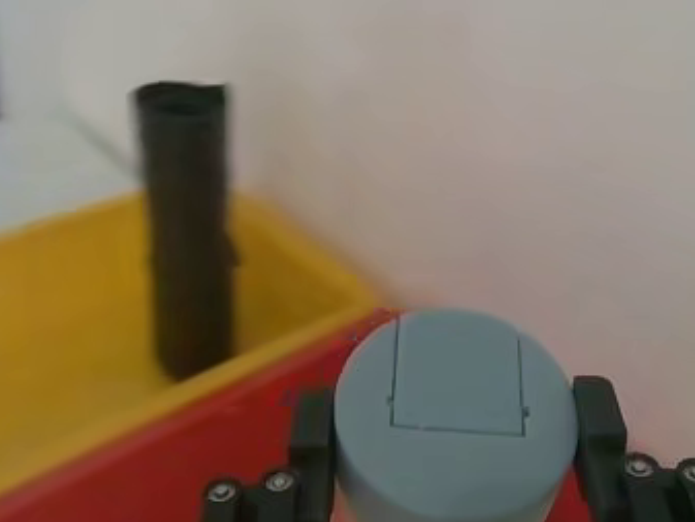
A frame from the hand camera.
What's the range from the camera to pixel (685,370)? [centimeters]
31.9 cm.
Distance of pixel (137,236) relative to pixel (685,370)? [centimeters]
roughly 32.9 cm
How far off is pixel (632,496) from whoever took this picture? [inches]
Close to 5.7 in.
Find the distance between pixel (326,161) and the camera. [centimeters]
Depth: 46.8 cm.
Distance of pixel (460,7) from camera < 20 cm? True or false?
false
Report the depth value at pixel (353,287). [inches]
Around 17.1 in.
